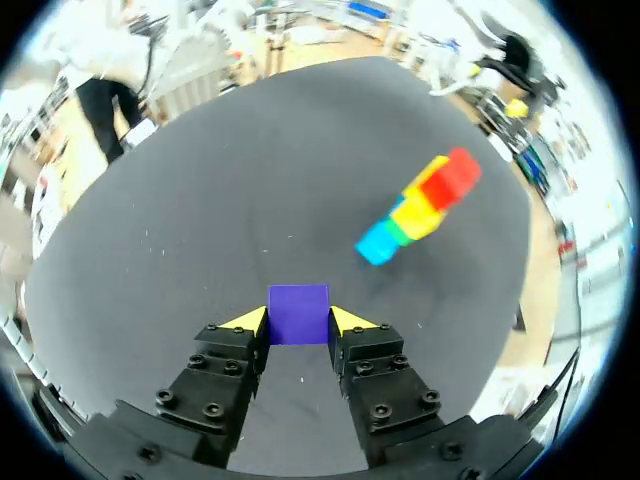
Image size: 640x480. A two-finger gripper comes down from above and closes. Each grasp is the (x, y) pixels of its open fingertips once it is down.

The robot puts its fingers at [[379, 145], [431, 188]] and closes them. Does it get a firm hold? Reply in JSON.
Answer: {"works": false, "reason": "finger_hits_object"}

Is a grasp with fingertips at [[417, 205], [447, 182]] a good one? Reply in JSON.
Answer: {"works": false, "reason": "finger_hits_object"}

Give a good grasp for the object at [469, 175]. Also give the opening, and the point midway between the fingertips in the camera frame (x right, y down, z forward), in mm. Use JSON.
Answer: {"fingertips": [[410, 169], [455, 216]], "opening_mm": 56, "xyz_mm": [106, -34, 151]}

